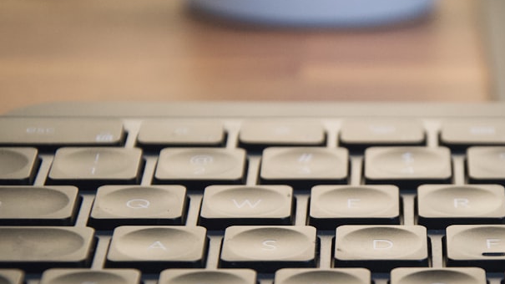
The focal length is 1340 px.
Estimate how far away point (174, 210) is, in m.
0.231
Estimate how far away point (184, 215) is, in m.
0.232
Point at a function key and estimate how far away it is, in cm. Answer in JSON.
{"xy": [182, 133], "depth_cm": 25.4}
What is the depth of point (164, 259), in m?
0.218
